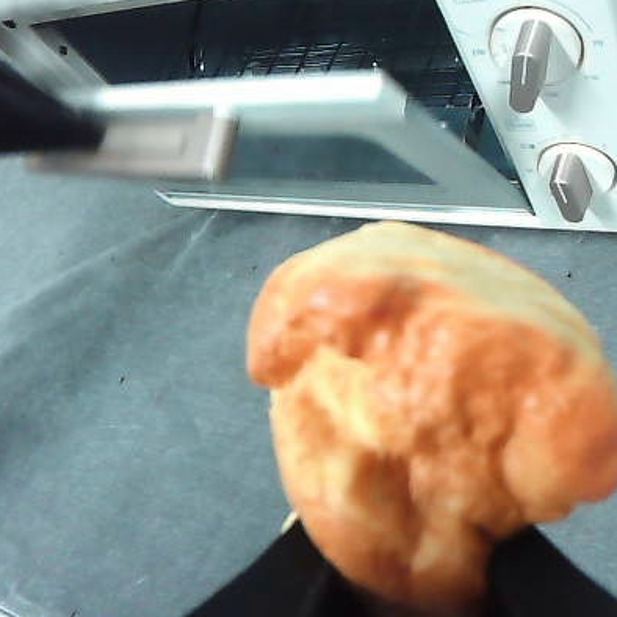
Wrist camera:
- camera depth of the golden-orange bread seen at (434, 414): 7.9 cm
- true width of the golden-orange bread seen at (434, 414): 4.6 cm
